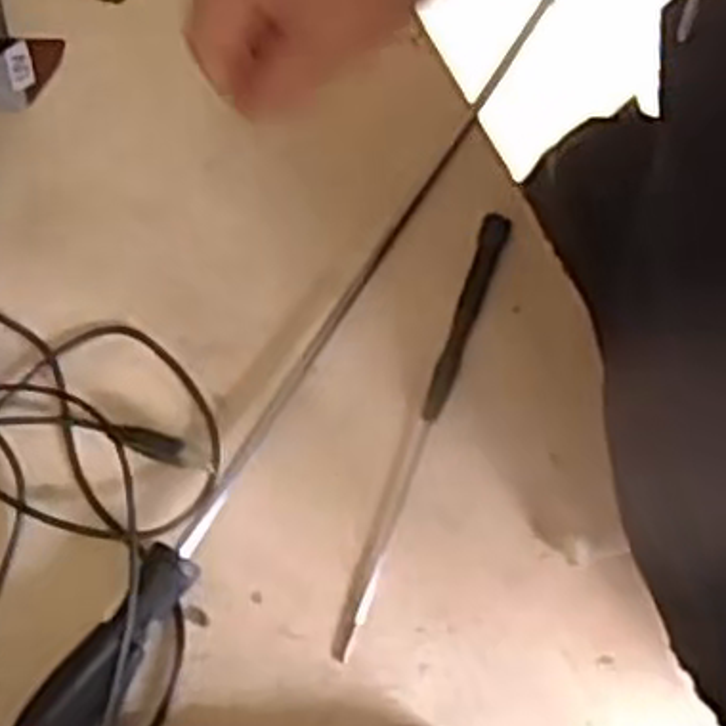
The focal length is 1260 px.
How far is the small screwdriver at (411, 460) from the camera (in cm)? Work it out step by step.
Edge pixels: (501, 213), (337, 662)
Actual span across the line of sight ≈ 19.6 cm
Apparent span = √((501 − 337)² + (662 − 213)²) = 478 px
Distance = focal length × actual span ÷ apparent span = 1260 × 19.6 ÷ 478 = 51.7 cm
